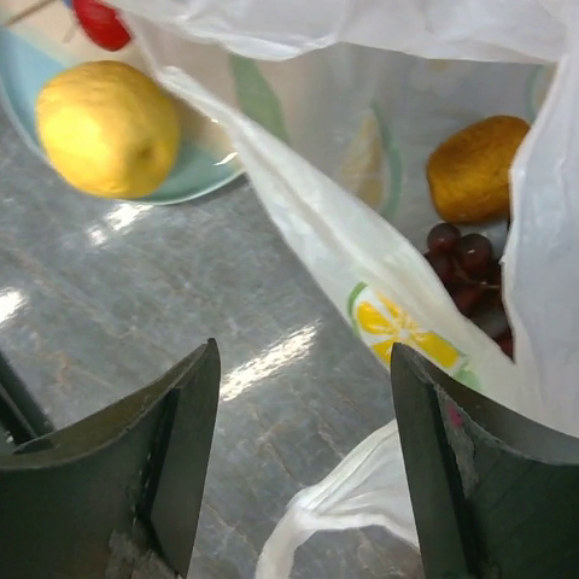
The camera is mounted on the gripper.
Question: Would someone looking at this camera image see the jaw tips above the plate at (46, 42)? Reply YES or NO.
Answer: NO.

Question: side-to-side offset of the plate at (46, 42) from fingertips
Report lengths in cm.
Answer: Probably 16.9 centimeters to the left.

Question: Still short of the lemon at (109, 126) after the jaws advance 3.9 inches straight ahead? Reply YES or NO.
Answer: YES

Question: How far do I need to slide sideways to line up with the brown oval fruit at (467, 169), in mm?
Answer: Around 88 millimeters to the right.

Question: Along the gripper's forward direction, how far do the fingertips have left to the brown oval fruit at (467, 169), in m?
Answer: Something like 0.135 meters.

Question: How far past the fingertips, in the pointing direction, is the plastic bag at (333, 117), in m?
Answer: 0.197 meters forward.

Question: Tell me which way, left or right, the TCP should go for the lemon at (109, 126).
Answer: Left for the lemon at (109, 126).

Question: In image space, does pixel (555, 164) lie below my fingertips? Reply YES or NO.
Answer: NO.

